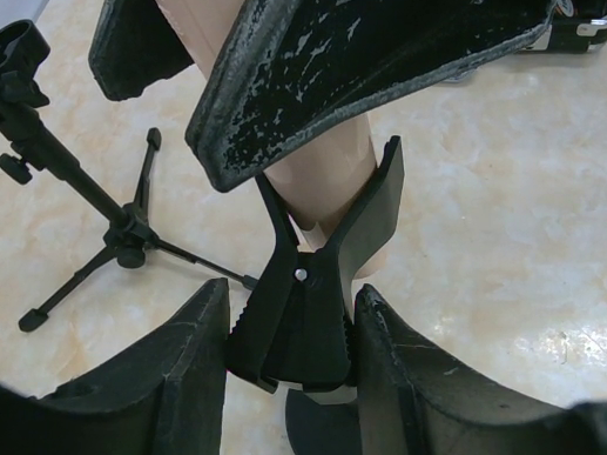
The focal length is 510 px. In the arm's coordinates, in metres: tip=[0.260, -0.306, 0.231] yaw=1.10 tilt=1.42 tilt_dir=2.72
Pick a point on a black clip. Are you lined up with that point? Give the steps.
Black clip: at (287, 342)
Where the gripper would land, going straight down: (289, 297)
Offset right in the picture ≈ 0.001 m
Offset up in the picture ≈ -0.016 m
Picture right, in the arm's axes = (cos(yaw), sin(yaw)) = (cos(1.10), sin(1.10)) = (0.454, 0.891)
Picture up, in the arm's axes = (-sin(yaw), cos(yaw)) = (-0.891, 0.454)
Move = offset right × picture right + offset up × picture up = 0.001 × (0.454, 0.891) + (-0.016) × (-0.891, 0.454) = (0.015, -0.006) m
Goal = tip + move = (0.260, -0.306) + (0.015, -0.006) = (0.275, -0.312) m
Length of the move = √(0.015² + (-0.006)²) = 0.016 m
Lined up (within 0.02 m)? 0.016 < 0.02, so yes
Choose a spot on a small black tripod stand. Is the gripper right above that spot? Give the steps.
Small black tripod stand: at (6, 95)
Where the gripper would land, going straight down: (289, 297)
Offset right in the picture ≈ -0.169 m
Offset up in the picture ≈ 0.146 m
Picture right, in the arm's axes = (cos(yaw), sin(yaw)) = (cos(1.10), sin(1.10)) = (0.454, 0.891)
Picture up, in the arm's axes = (-sin(yaw), cos(yaw)) = (-0.891, 0.454)
Move = offset right × picture right + offset up × picture up = -0.169 × (0.454, 0.891) + 0.146 × (-0.891, 0.454) = (-0.207, -0.084) m
Goal = tip + move = (0.260, -0.306) + (-0.207, -0.084) = (0.053, -0.390) m
Length of the move = √((-0.207)² + (-0.084)²) = 0.223 m
Lined up (within 0.02 m)? 0.223 ≥ 0.02, so no
